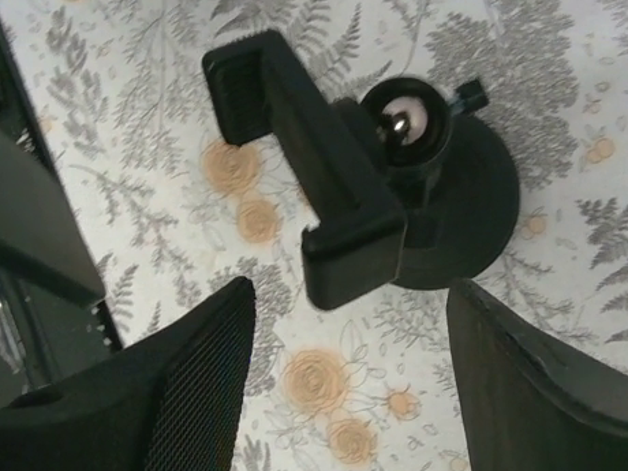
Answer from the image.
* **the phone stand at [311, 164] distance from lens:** 15.1 cm.
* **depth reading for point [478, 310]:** 11.4 cm.
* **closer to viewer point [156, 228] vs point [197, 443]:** Point [197, 443].
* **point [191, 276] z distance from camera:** 38.8 cm.
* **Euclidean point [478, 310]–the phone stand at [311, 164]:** 6.0 cm.
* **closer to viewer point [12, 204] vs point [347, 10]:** Point [12, 204].
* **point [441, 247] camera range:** 34.2 cm.
